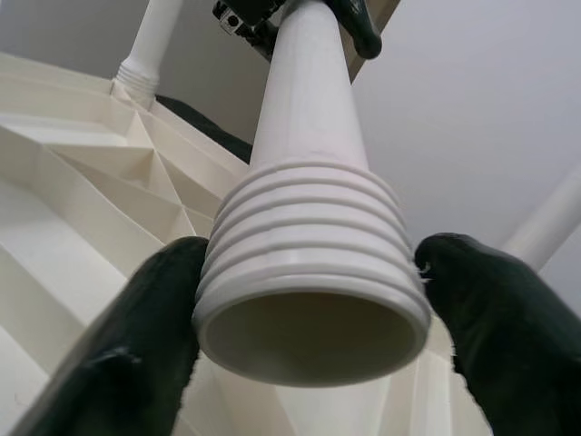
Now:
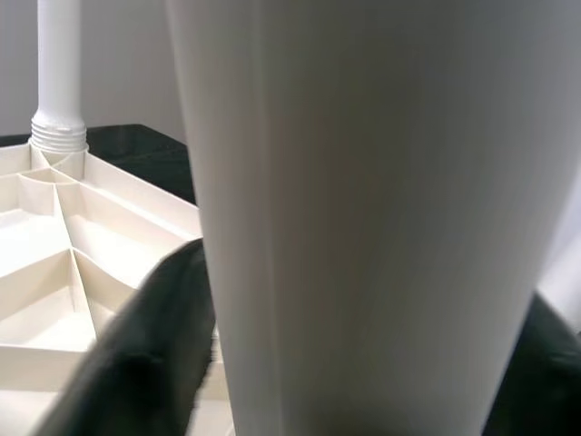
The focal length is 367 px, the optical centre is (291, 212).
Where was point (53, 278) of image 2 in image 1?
[142, 163]
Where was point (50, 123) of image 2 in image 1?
[136, 69]
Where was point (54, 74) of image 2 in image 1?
[151, 33]
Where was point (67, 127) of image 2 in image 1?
[148, 75]
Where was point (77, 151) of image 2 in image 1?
[149, 97]
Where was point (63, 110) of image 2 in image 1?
[148, 62]
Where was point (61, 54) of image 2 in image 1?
[161, 19]
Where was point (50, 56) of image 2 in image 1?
[152, 19]
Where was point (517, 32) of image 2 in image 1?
out of view
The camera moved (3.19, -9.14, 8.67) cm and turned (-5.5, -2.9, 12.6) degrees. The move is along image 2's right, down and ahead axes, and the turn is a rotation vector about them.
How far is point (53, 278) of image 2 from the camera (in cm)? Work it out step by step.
Same point in image 1: (142, 163)
Lens distortion: small
With the camera's turn undone = (142, 163) rotated by (5.5, 2.9, -12.6) degrees = (150, 160)
Shift in y = 160 − 278 = -118 px
Pixels from centre = 160 − 212 = -52 px
Depth = (focal length × move down − pixels from centre × move ahead) ÷ shift = (367 × (-9.14) − (-52) × 8.67) ÷ (-118) = (-3354.38 − (-450.84)) ÷ (-118) = -2903.54 ÷ (-118) = 24.6 cm
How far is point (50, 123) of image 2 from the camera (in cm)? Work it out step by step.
Same point in image 1: (136, 69)
Lens distortion: small
With the camera's turn undone = (136, 69) rotated by (5.5, 2.9, -12.6) degrees = (120, 67)
Shift in x = 120 − 50 = 70 px
Pixels from centre = 120 − 291 = -171 px
Depth = (focal length × move right − pixels from centre × move ahead) ÷ shift = (367 × 3.19 − (-171) × 8.67) ÷ 70 = (1170.73 − (-1482.57)) ÷ 70 = 2653.3 ÷ 70 = 37.9 cm
